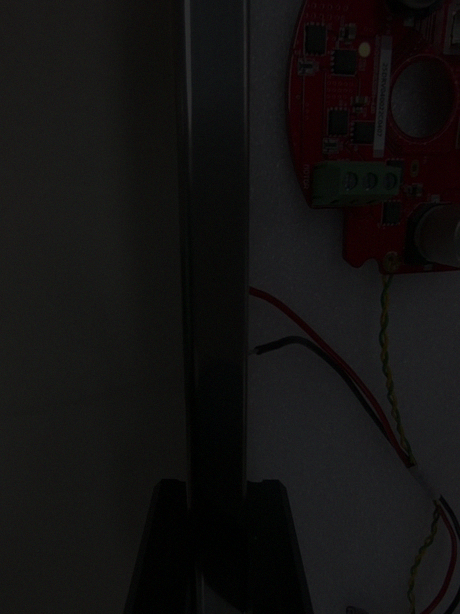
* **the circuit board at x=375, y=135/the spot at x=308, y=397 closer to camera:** The circuit board at x=375, y=135
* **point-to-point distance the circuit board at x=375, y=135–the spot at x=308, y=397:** 10.4 centimetres
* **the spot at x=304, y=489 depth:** 17.0 centimetres
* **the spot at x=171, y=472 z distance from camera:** 14.9 centimetres
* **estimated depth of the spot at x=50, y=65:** 10.8 centimetres
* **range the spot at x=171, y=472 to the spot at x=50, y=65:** 14.4 centimetres
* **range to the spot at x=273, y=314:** 14.5 centimetres
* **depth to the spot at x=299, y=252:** 14.1 centimetres
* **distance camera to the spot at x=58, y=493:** 13.9 centimetres
